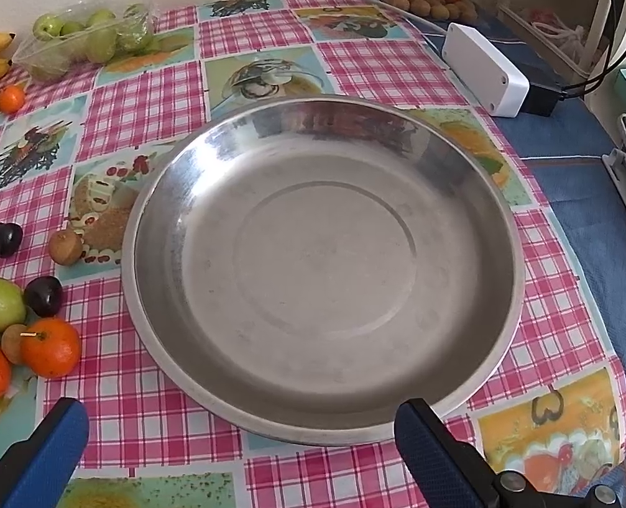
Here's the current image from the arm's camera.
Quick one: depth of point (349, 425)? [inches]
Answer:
6.2 inches
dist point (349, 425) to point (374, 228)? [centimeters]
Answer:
13.2 centimeters
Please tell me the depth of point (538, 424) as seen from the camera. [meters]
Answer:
0.179 meters
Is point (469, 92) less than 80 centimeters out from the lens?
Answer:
yes
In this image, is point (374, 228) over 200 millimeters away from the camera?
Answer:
yes
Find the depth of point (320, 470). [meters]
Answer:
0.167 meters
